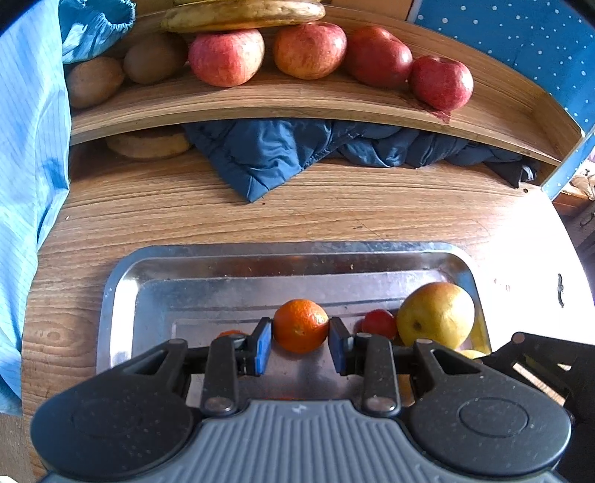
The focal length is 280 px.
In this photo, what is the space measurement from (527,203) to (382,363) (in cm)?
38.4

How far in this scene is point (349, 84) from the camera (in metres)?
0.22

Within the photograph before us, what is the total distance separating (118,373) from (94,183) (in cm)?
24.3

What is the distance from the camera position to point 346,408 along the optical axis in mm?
58

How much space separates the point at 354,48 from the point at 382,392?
0.864 ft

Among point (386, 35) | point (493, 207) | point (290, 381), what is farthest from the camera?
point (493, 207)

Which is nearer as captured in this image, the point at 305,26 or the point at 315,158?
the point at 305,26

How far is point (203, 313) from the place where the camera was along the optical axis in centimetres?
17.8

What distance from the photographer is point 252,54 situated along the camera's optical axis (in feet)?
0.56

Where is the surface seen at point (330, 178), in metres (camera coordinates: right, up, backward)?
(0.028, 0.074, -0.251)

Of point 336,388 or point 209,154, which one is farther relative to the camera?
point 209,154

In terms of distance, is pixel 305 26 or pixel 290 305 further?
pixel 305 26

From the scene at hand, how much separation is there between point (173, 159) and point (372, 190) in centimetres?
19.7

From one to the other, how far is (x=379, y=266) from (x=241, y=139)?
0.15 m

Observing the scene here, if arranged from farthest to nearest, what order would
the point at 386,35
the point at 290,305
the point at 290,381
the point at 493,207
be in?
the point at 493,207
the point at 386,35
the point at 290,381
the point at 290,305

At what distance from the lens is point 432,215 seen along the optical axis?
0.25m

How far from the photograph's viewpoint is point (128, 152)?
21.9cm

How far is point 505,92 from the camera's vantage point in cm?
26.9

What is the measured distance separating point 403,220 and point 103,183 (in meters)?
0.29

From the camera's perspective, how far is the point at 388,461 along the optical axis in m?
0.04

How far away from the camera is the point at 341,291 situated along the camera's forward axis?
0.20 meters

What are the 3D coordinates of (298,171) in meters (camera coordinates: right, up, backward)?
(-0.002, 0.078, -0.242)

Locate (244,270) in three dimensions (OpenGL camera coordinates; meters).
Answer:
(-0.040, -0.009, -0.191)
